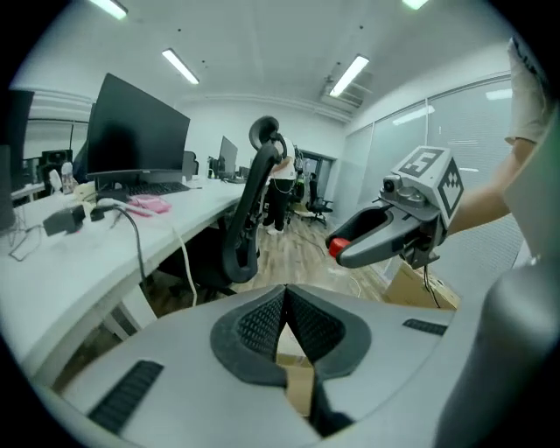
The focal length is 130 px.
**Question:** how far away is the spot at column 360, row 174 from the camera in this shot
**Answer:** 238.0 cm or so.

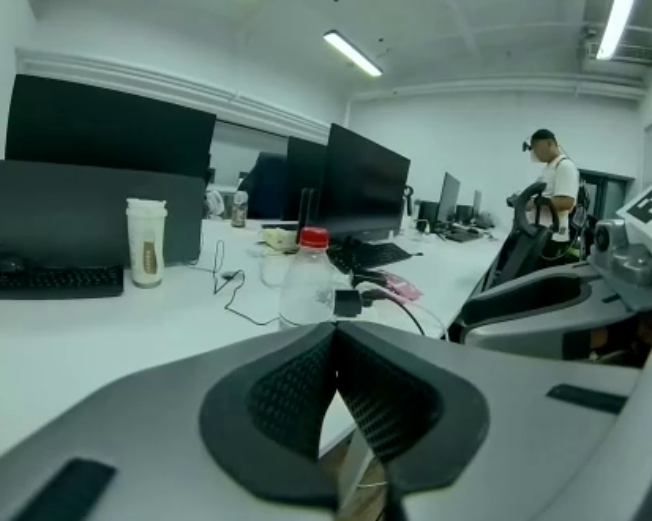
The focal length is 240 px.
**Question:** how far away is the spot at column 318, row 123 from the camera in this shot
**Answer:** 354.4 cm or so.

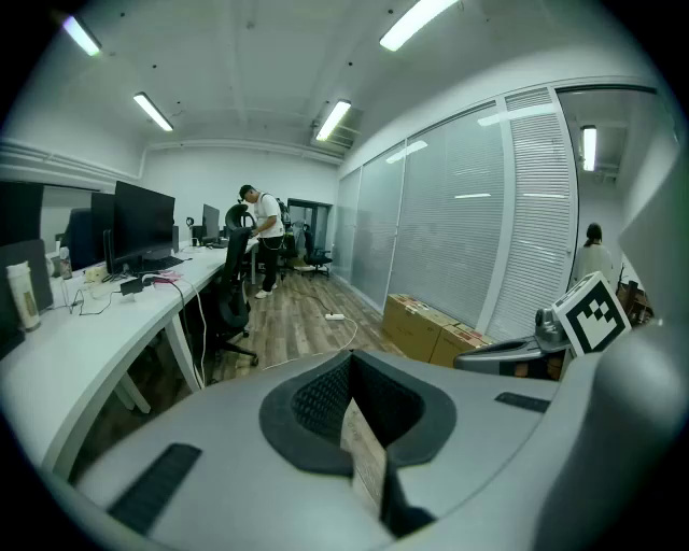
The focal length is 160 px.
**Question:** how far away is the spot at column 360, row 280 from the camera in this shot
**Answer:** 294.9 cm or so.

